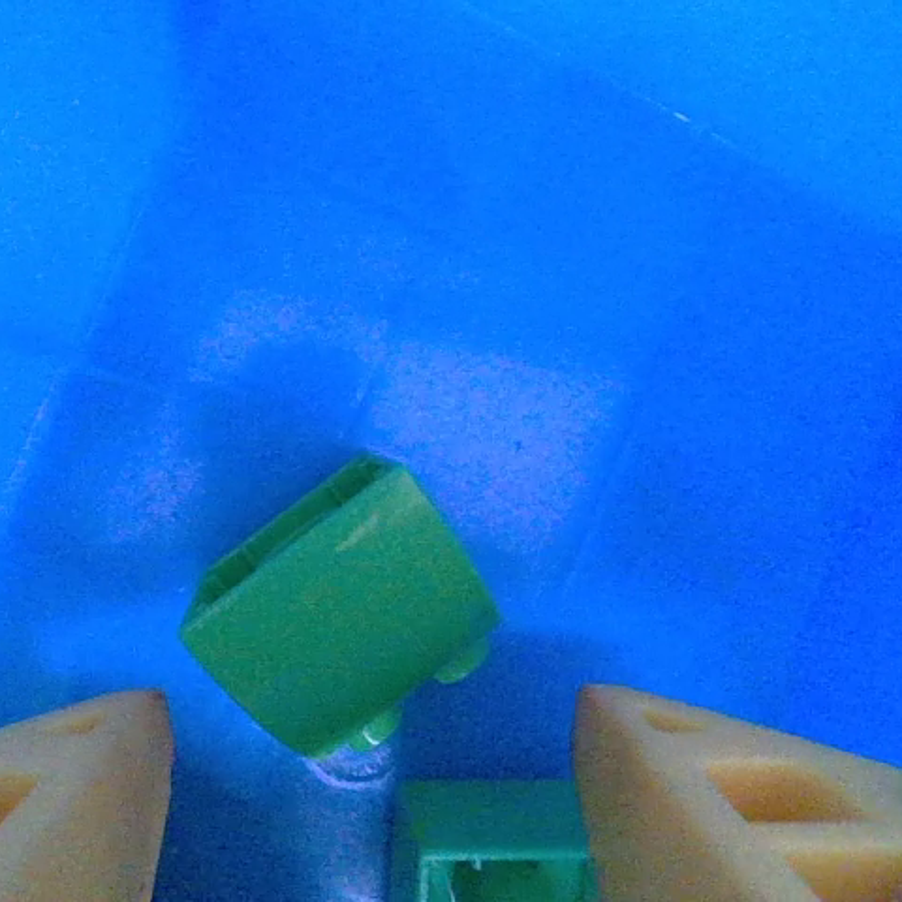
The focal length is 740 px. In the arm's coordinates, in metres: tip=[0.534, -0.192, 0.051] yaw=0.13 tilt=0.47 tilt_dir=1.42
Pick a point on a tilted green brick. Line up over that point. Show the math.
Tilted green brick: pixel (342, 630)
Going straight down, the gripper lands at: (369, 729)
Gap right in the image ~ -0.004 m
Gap up in the image ~ 0.014 m
Image right, in the arm's axes = (cos(yaw), sin(yaw)) = (cos(0.13), sin(0.13)) = (0.992, 0.130)
Image up, in the arm's axes = (-sin(yaw), cos(yaw)) = (-0.130, 0.992)
Move = gap right * image right + gap up * image up = -0.004 * (0.992, 0.130) + 0.014 * (-0.130, 0.992) = (-0.006, 0.013) m
New position = tip + move = (0.534, -0.192) + (-0.006, 0.013) = (0.528, -0.179) m
Distance to move = sqrt((-0.006)**2 + 0.013**2) = 0.014 m
Lined up already (within 0.02 m)? 0.014 < 0.02, so yes
